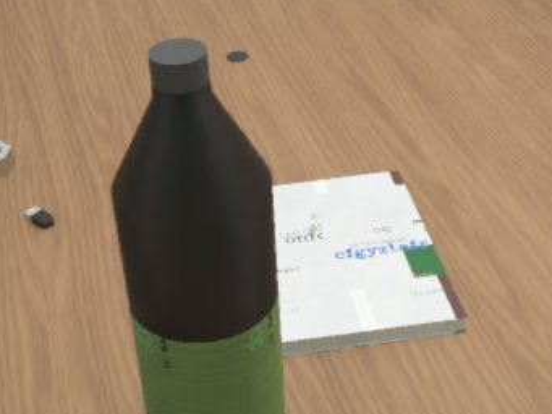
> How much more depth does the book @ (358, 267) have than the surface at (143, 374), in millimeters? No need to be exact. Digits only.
233
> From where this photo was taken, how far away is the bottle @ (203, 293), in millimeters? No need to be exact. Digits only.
565
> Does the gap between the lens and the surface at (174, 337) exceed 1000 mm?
Nope
